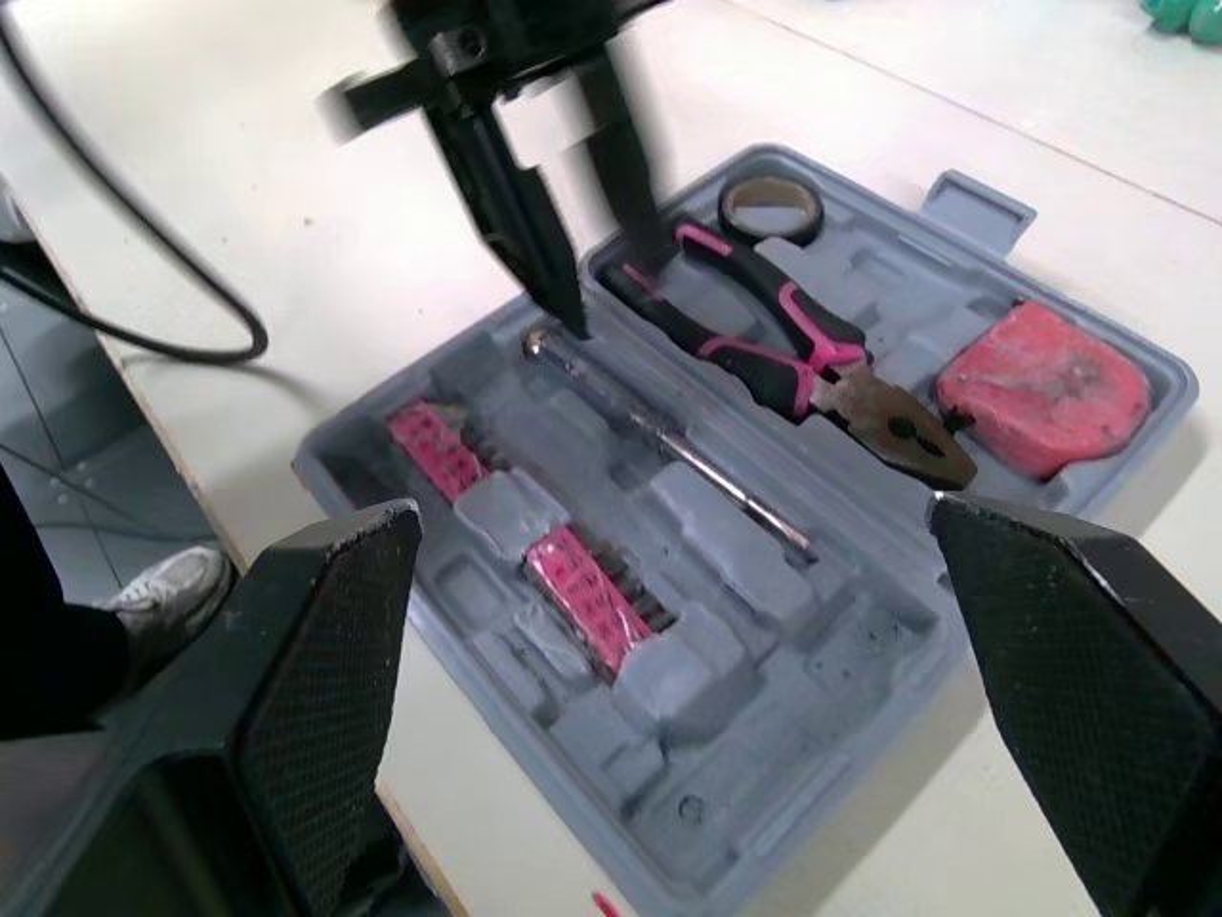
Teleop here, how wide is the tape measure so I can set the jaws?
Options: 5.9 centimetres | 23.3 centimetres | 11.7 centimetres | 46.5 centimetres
5.9 centimetres
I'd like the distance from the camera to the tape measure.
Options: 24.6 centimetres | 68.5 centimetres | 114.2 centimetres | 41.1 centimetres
24.6 centimetres
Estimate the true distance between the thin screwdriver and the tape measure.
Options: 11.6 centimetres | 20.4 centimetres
11.6 centimetres
